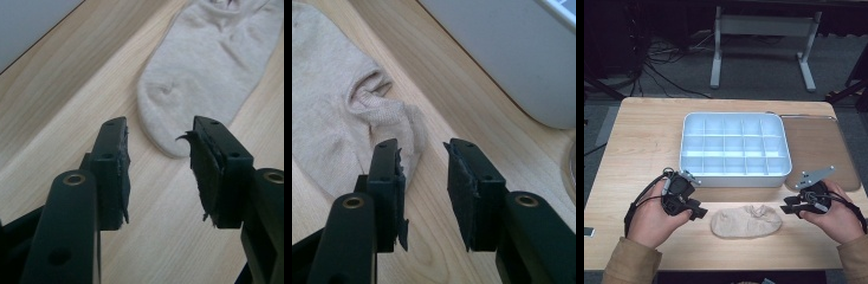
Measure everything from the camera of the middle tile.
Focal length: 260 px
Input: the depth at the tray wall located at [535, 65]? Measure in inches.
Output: 5.4 inches.
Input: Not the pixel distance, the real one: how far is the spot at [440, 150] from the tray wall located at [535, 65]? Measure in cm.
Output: 7.3 centimetres.
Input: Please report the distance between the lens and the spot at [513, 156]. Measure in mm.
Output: 172 millimetres.
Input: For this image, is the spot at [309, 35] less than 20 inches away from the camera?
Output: Yes.
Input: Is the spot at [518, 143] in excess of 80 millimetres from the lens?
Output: Yes.
